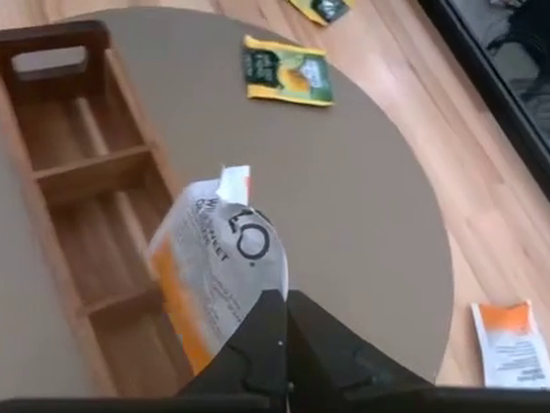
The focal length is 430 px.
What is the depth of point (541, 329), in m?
0.337
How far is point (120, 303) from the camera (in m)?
0.210
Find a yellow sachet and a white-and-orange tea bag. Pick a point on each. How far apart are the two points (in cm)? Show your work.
Yellow sachet: pixel (286, 69), depth ≈ 36.7 cm
White-and-orange tea bag: pixel (513, 347), depth ≈ 32.0 cm
Gap in the image plane ≈ 28.3 cm
Depth gap = 36.7 - 32.0 = 4.7 cm
Total distance = √(gap in the image plane² + depth gap²) = √(28.3² + 4.7²) = 28.7 cm
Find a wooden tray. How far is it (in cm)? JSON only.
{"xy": [95, 232], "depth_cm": 26.0}
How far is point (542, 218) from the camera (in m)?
0.389
